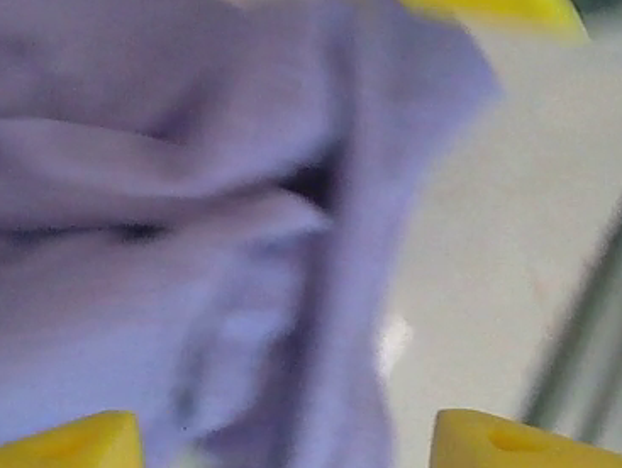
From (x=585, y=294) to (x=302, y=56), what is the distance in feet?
0.574

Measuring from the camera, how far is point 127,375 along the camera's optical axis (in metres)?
0.146

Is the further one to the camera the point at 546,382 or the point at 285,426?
the point at 546,382

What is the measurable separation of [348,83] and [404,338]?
0.106m

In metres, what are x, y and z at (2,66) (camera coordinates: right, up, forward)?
(-0.077, 0.042, 0.160)

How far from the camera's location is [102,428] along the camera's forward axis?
8.5 cm

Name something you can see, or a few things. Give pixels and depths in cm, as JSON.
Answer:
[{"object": "t-shirt", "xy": [73, 128], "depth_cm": 14.5}]

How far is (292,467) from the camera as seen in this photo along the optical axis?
0.599ft

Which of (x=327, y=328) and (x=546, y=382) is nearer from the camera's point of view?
(x=327, y=328)

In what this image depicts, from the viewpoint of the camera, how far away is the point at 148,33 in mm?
177

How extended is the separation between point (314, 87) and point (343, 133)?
0.54 inches

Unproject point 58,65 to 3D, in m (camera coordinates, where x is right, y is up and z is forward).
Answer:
(-0.065, 0.043, 0.166)

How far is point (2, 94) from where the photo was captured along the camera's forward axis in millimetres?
159

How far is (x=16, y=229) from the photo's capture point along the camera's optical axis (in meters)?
0.143

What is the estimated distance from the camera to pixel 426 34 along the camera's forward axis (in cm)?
18.2

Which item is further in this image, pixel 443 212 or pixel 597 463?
pixel 443 212

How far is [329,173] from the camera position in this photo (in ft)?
0.535

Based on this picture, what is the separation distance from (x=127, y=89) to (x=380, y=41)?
0.223 ft
